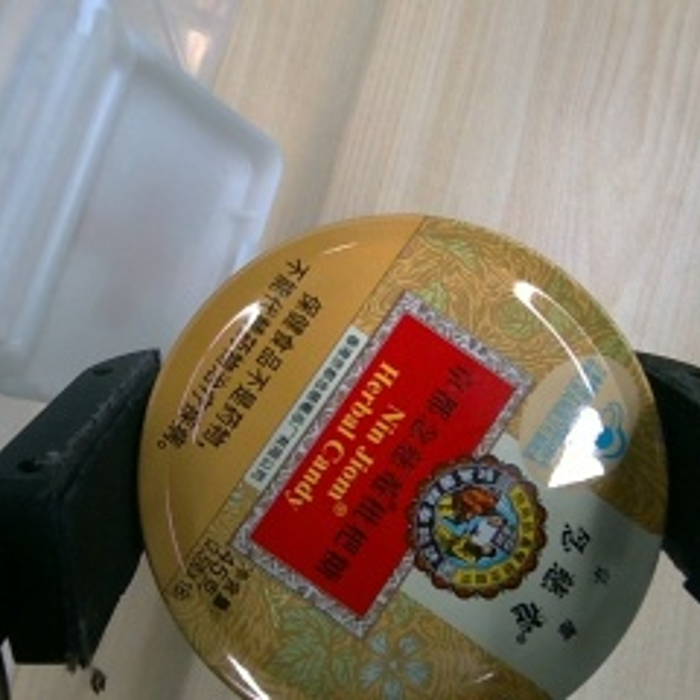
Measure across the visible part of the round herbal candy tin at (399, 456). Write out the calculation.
Actual size ≈ 6.7 cm
Edge pixels: (141, 456), (663, 456)
Size in pixels = 663 − 141 = 522 px
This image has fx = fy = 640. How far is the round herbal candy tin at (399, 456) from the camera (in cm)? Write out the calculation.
Depth = focal length × actual size / size in pixels = 640 × 6.7 / 522 = 8.2 cm
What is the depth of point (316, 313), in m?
0.080
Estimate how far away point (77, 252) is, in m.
0.112
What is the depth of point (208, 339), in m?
0.081
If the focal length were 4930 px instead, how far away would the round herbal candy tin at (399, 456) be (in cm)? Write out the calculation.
Depth = focal length × actual size / size in pixels = 4930 × 6.7 / 522 = 63.3 cm
